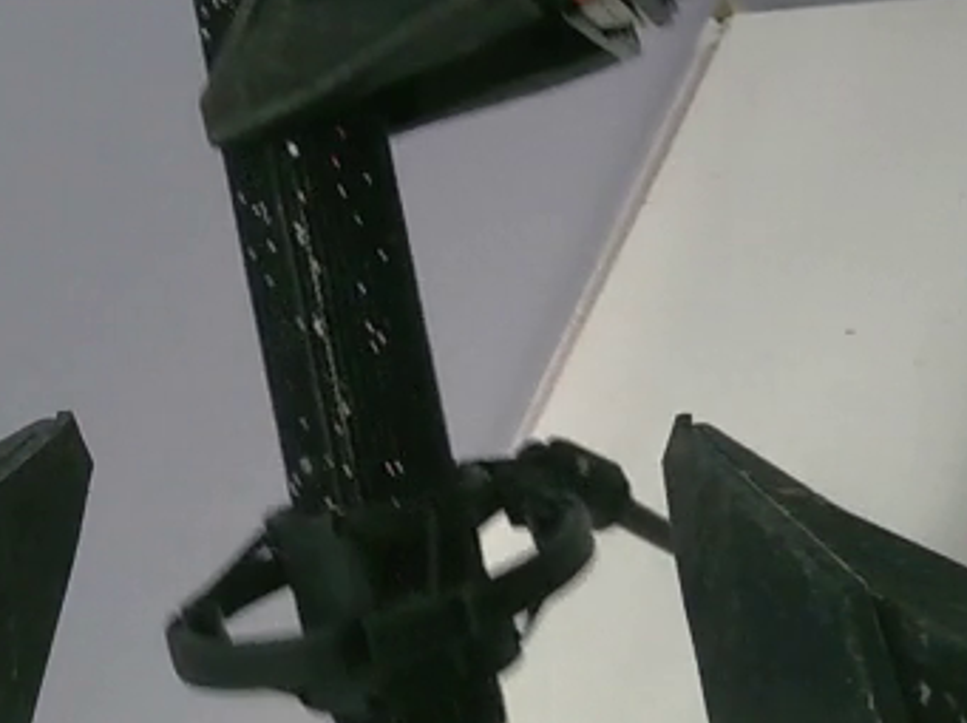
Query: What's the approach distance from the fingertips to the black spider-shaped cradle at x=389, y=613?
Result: 0.020 m.
